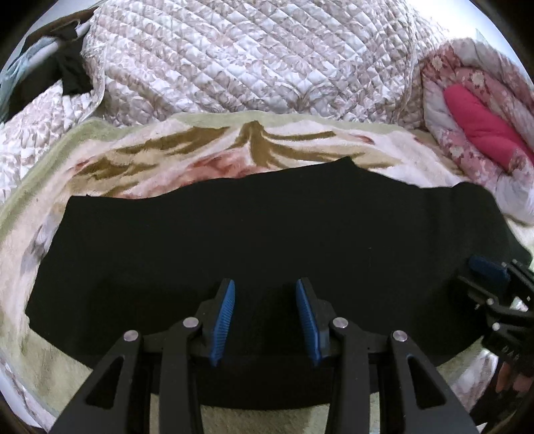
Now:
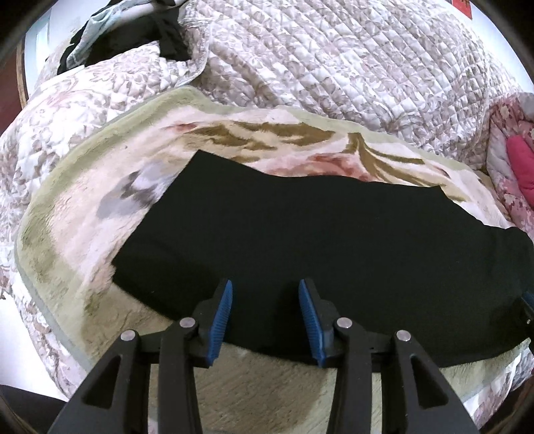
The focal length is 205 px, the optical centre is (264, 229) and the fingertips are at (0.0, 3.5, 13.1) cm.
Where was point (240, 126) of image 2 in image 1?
[122, 152]
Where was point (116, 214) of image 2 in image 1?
[26, 271]
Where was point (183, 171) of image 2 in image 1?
[62, 221]
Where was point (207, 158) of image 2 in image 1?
[82, 200]
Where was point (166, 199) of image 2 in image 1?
[51, 251]
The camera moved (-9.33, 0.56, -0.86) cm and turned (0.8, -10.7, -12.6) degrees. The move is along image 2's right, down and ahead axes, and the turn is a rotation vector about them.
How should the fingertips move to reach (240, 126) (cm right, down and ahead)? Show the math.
In image 1: (122, 152)
Lens distortion: too large to triangulate
Depth ~ 26.3 cm
Right of the camera ~ -3.3 cm
Down from the camera ~ -14.5 cm
Offset = (right, down, depth) - fingertips = (-3.3, -14.5, 26.3) - (0.0, 3.5, 13.1) = (-3.3, -18.0, 13.2) cm
If I closed now, would that point be between the fingertips? no
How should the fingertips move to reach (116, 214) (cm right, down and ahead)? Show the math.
In image 1: (26, 271)
Lens distortion: too large to triangulate
Depth ~ 14.3 cm
Right of the camera ~ -12.6 cm
Down from the camera ~ -1.2 cm
Offset = (right, down, depth) - fingertips = (-12.6, -1.2, 14.3) - (0.0, 3.5, 13.1) = (-12.6, -4.7, 1.2) cm
If I closed now, would that point be between the fingertips? no
